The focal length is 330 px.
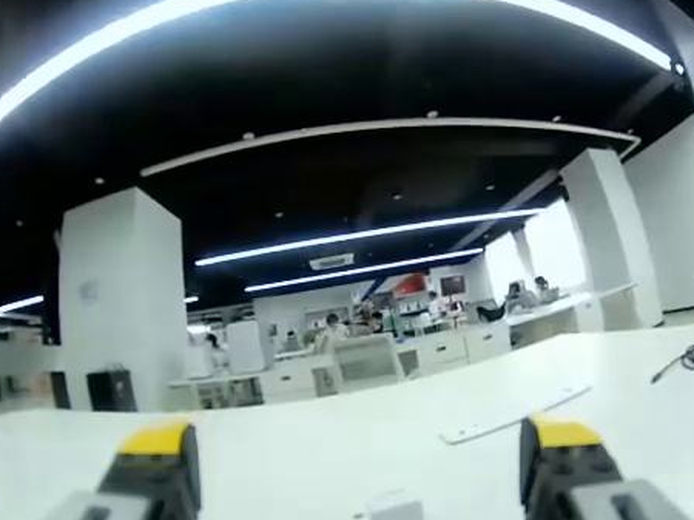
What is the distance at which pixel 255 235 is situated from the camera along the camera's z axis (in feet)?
14.977

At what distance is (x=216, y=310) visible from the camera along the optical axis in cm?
499.0

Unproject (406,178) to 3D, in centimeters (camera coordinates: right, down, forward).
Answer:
(73.6, -102.5, 393.7)

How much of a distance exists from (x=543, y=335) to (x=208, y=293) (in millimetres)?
4860

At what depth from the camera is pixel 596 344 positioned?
72.2 cm

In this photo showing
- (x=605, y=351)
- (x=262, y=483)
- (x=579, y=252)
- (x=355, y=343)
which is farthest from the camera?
(x=579, y=252)

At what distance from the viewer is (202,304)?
4997 mm

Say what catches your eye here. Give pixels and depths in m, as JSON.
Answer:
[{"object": "flat white strip", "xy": [514, 415], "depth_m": 0.451}, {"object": "white charger adapter", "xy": [394, 514], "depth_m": 0.224}]

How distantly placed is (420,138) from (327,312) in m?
2.922

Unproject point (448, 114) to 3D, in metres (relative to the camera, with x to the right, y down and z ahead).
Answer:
(0.969, -1.419, 2.836)

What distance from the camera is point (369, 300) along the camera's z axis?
5051mm

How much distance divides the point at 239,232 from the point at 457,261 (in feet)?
11.627

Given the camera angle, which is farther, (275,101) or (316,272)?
(316,272)

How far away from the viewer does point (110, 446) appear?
0.527m

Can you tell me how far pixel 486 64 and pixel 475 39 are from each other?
1.047 ft

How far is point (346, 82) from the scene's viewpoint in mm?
2311

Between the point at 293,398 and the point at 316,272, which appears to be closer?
the point at 293,398

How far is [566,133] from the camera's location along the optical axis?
324.7 centimetres
